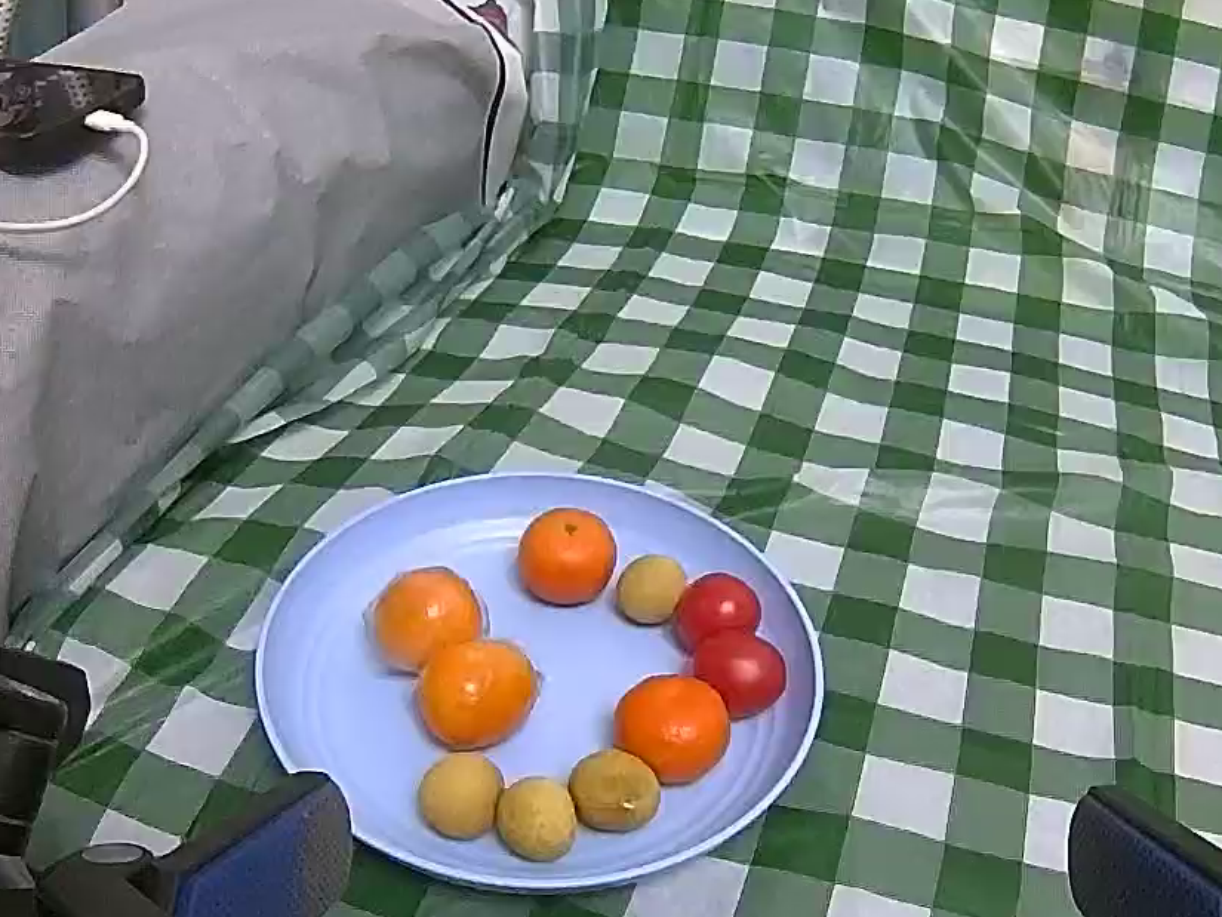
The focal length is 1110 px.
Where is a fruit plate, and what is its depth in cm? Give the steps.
Position in the image: (336, 708)
Opposite edges: (256, 682), (822, 682)
Size in pixels = 822 - 256 = 566 px
Real size: about 19.5 cm
Depth = focal length * real size / size in pixels = 1110 * 19.5 / 566 = 38.2 cm
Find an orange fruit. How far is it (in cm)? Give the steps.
Position in the image: (665, 722)
Opposite edges: (630, 690), (719, 759)
Size in pixels = sqrt((719 - 630)^2 + (759 - 690)^2) = 113 px
Real size: about 3.7 cm
Depth = focal length * real size / size in pixels = 1110 * 3.7 / 113 = 36.3 cm
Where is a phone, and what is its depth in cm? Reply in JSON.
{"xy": [8, 113], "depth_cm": 36.4}
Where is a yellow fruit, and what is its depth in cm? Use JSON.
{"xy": [616, 788], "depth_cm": 33.7}
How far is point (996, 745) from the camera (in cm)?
39.3
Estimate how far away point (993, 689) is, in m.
0.418
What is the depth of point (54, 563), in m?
0.380
